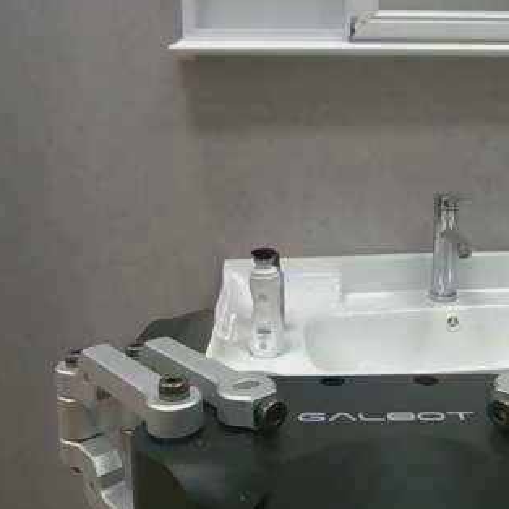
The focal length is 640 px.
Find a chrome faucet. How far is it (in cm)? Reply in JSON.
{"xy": [453, 247], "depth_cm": 113.1}
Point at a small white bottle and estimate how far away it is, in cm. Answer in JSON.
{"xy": [266, 278], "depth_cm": 85.6}
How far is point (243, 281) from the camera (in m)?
1.15
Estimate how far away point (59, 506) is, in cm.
119.1
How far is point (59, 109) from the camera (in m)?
1.14
